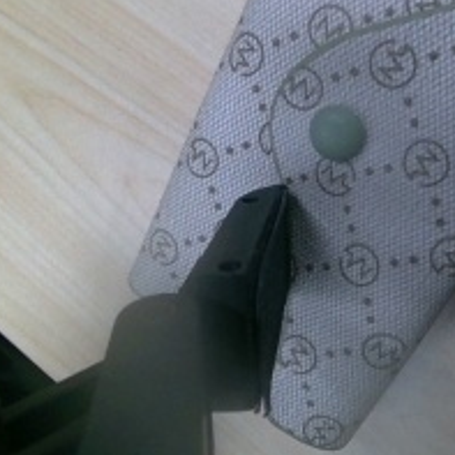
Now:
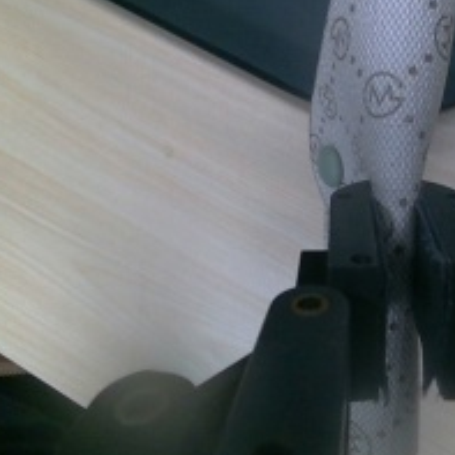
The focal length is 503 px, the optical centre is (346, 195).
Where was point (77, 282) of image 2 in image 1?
[15, 120]
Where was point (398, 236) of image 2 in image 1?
moved
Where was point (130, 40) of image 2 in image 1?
out of view
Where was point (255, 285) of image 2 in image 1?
hidden
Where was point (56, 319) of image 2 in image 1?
out of view
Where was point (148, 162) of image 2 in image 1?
out of view
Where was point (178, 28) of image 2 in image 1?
out of view
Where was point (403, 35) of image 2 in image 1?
moved
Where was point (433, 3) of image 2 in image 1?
moved
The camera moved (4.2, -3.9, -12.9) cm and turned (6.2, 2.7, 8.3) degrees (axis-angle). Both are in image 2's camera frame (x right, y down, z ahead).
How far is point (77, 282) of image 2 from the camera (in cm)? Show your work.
Match in image 1: (15, 120)
Lens distortion: small
Without the rotation = (15, 120) rotated by (-6.2, -2.7, -8.3) degrees = (-22, 225)
Parallax in x = -22 - 77 = -99 px
Pixels from centre = -22 - 346 = -368 px
Depth = (focal length * move right - pixels from centre * move ahead) / parallax = (503 * 4.2 - (-368) * (-12.9)) / (-99) = (2112.6 - 4747.2) / (-99) = -2634.6 / (-99) = 26.6 cm
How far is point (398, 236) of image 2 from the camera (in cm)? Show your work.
Match in image 1: it moved, so can't triangulate
Depth by eye: about 9.8 cm
